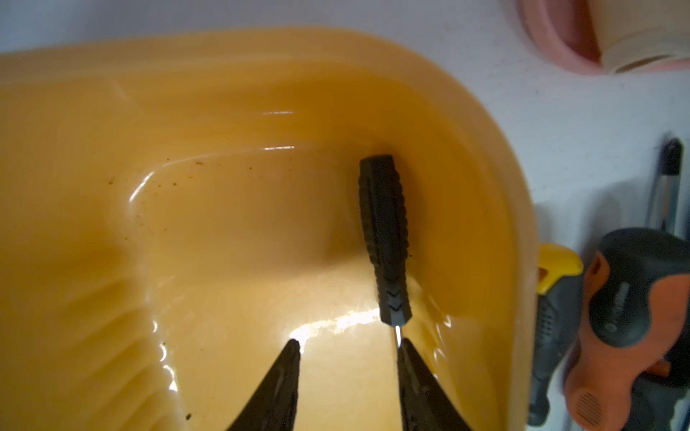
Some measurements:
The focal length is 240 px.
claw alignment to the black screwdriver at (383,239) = right 1.5cm, up 3.7cm
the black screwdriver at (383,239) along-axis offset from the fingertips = 1.8cm
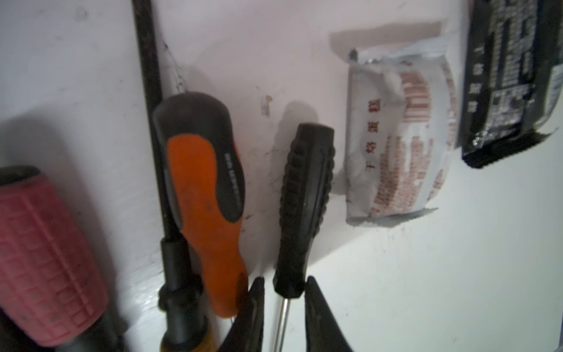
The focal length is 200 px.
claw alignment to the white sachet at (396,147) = right 4.4cm, up 6.2cm
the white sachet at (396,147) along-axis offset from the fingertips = 1.1cm
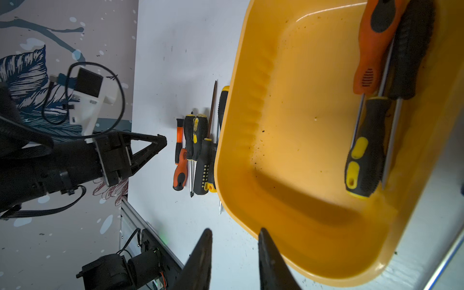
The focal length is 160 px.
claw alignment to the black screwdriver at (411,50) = right 13.8cm, up 9.2cm
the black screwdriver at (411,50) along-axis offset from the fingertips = 8.1cm
